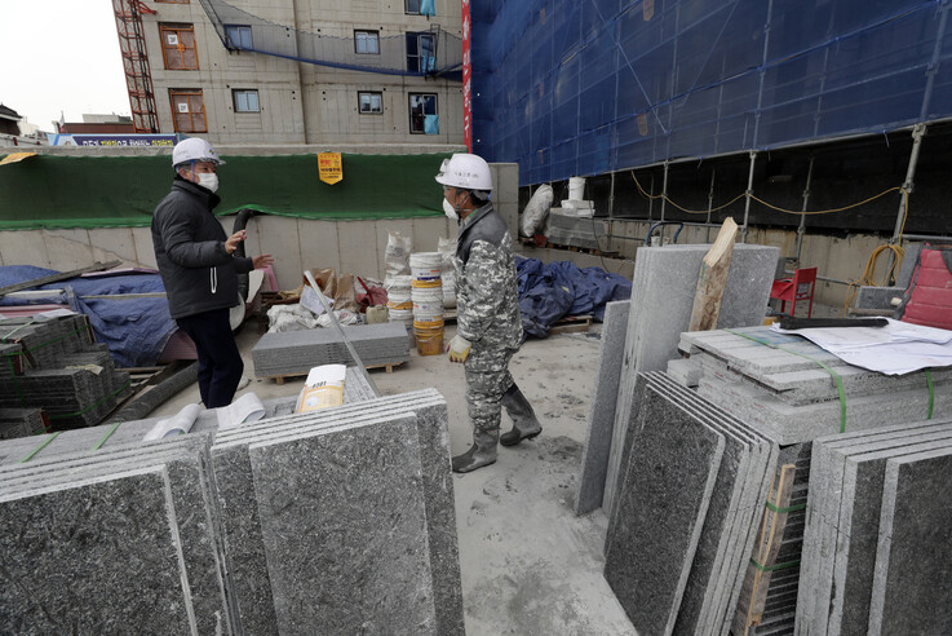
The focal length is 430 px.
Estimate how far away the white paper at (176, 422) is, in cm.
159.1
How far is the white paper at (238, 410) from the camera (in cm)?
168.9
